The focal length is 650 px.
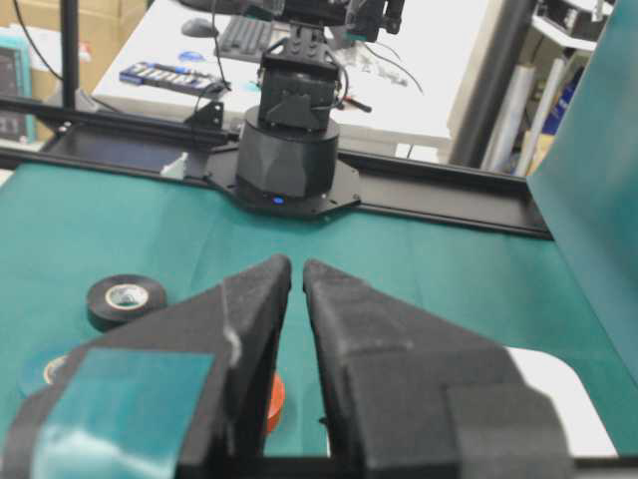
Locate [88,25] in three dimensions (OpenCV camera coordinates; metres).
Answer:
(-0.760, -0.748, 2.171)

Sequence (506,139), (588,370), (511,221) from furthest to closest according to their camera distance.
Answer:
(506,139) > (511,221) > (588,370)

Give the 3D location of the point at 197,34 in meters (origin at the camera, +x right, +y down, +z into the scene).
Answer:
(-0.268, -0.490, 1.485)

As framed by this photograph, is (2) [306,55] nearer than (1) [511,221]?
Yes

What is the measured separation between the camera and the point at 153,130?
36.37 inches

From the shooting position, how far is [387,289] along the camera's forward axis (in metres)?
0.697

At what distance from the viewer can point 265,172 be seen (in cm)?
78.5

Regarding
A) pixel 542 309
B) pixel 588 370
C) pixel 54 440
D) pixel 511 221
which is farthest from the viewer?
pixel 511 221

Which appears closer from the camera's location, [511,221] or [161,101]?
[511,221]

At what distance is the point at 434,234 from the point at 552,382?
12.33 inches

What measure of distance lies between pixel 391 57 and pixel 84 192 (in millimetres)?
1099

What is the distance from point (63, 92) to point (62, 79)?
25 mm

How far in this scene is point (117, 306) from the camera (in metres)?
0.564

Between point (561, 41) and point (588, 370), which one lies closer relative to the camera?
point (588, 370)

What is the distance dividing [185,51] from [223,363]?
4.513ft

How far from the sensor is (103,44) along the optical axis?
86.52 inches

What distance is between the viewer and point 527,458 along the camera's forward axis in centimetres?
7.8

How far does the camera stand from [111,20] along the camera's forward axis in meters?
2.153

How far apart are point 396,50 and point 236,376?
1748 millimetres

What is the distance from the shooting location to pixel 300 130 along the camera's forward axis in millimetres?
788

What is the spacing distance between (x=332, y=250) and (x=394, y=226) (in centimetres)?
11.8

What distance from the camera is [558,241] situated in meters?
0.844

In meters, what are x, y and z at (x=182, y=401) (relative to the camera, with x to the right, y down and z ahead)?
(-0.016, 0.019, 0.079)
